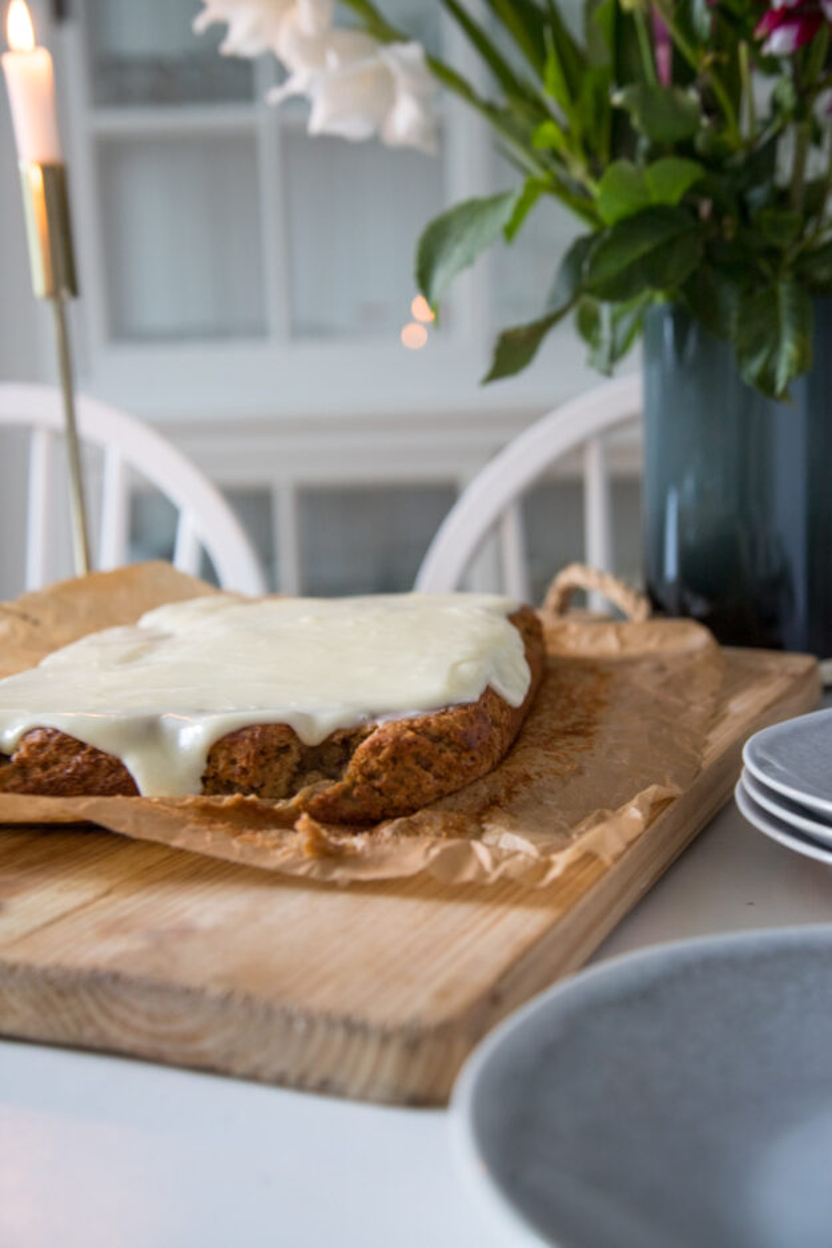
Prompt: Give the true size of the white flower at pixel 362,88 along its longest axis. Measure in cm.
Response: 10.0 cm

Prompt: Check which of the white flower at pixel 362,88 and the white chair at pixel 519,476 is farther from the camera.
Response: the white chair

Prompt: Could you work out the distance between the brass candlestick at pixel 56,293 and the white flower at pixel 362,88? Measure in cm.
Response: 23.9 cm

